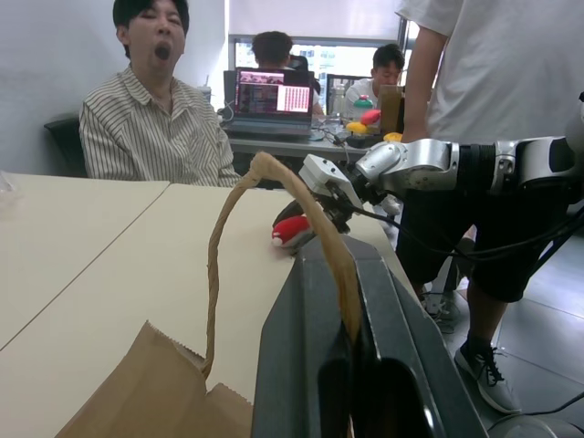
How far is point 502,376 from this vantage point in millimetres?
1073

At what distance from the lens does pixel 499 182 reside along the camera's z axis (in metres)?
0.400

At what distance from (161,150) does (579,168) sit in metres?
0.821

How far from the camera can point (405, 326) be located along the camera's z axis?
63 mm

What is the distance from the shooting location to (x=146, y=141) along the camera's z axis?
882mm

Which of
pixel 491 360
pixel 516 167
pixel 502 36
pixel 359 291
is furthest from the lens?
pixel 491 360

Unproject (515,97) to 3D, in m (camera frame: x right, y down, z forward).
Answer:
(0.490, -0.271, 0.779)

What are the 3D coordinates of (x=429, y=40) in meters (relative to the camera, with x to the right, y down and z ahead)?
(0.323, -0.419, 0.830)

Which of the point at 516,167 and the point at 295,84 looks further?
the point at 295,84

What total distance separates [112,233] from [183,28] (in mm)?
607

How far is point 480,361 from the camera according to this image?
1094 millimetres

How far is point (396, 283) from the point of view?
70mm

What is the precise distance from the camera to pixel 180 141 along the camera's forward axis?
0.921m

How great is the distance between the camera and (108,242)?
1.653 ft

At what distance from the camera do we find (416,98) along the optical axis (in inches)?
34.30

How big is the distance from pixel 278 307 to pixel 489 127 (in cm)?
90.1

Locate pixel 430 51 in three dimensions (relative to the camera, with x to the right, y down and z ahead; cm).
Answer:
(32.7, -39.6, 83.6)

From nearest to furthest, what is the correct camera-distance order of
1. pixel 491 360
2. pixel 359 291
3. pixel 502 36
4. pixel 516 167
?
pixel 359 291
pixel 516 167
pixel 502 36
pixel 491 360

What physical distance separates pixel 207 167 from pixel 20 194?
42.1 centimetres

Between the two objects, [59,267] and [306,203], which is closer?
[306,203]

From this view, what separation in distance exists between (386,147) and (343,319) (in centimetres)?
42.5

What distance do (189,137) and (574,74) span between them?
870 mm

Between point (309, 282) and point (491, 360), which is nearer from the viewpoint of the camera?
point (309, 282)
